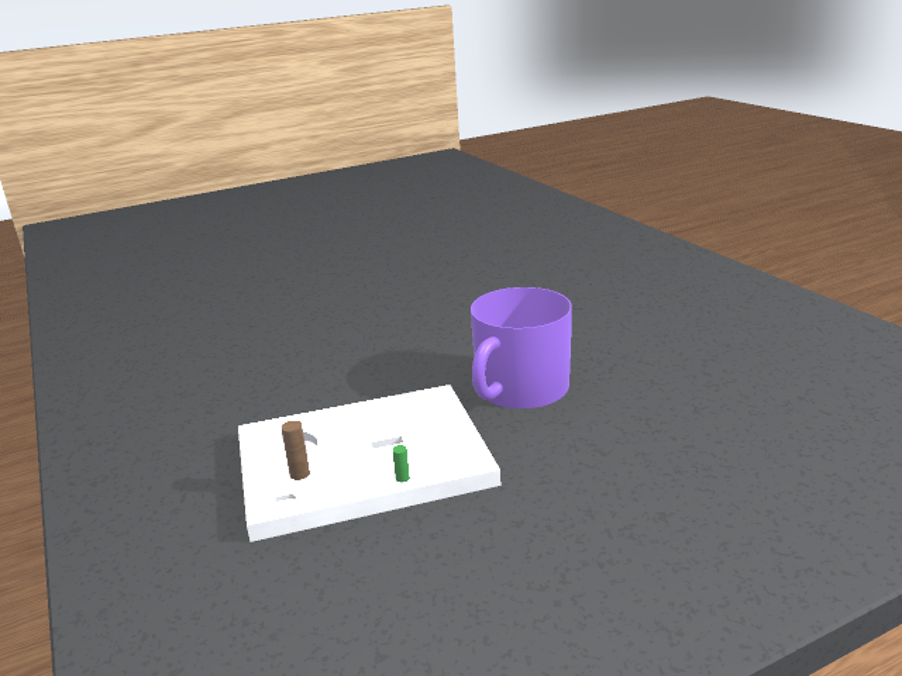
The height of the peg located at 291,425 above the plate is 0.040 m.
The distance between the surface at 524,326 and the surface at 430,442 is 0.162 m.
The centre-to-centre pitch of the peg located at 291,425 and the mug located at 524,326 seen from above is 0.211 m.
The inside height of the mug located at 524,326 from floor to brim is 0.066 m.
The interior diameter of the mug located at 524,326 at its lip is 0.078 m.
